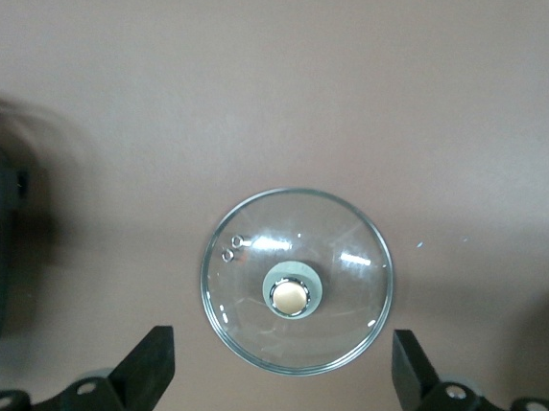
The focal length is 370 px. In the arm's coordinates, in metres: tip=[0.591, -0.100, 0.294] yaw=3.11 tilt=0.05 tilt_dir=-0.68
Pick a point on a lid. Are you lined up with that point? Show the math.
Lid: pixel (297, 267)
Where the gripper would land: (309, 245)
Error right in the image ≈ -0.014 m
Error up in the image ≈ -0.021 m
Image right, in the arm's axes = (cos(yaw), sin(yaw)) = (cos(3.11), sin(3.11)) = (-1.000, 0.032)
Image up, in the arm's axes = (-sin(yaw), cos(yaw)) = (-0.032, -1.000)
Move = error right × image right + error up × image up = -0.014 × (-1.000, 0.032) + (-0.021) × (-0.032, -1.000) = (0.015, 0.021) m
Target = tip + move = (0.591, -0.100) + (0.015, 0.021) = (0.606, -0.079) m
Length of the move = √(0.015² + 0.021²) = 0.026 m
Lined up (within 0.02 m)? 0.026 ≥ 0.02, so no
